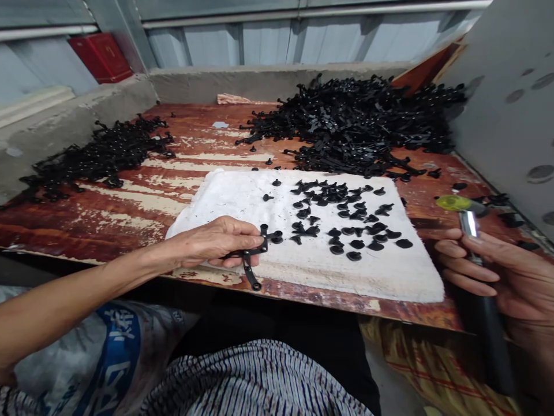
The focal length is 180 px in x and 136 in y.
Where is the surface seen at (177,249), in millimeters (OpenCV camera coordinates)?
(-94, 53, 154)

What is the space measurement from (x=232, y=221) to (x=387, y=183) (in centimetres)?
29.9

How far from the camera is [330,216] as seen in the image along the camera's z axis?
0.305 meters

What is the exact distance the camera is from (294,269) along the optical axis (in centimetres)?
24.1

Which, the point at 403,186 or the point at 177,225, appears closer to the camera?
the point at 177,225

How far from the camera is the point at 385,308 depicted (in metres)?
0.237

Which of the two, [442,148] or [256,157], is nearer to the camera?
[256,157]

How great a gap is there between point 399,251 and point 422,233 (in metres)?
0.087

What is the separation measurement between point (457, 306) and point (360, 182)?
243 millimetres

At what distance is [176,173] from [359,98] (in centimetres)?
57.1

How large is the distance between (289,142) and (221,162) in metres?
0.195

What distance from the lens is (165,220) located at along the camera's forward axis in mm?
283

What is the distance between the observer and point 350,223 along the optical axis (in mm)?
298

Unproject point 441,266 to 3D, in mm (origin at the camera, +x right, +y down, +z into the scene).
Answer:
(197, 96, 270)

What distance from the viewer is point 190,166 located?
394 mm

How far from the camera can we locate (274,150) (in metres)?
0.462

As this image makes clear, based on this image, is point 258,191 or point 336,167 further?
point 336,167

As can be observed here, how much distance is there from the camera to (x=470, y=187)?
0.414 m

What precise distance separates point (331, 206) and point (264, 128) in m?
0.373

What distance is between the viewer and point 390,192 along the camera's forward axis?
35.1 centimetres

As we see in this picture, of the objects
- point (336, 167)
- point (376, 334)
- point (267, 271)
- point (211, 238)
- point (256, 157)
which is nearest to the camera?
point (211, 238)

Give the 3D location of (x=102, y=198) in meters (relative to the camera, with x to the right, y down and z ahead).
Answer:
(-0.353, -0.027, 0.300)

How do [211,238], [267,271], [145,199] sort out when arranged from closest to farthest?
[211,238] → [267,271] → [145,199]
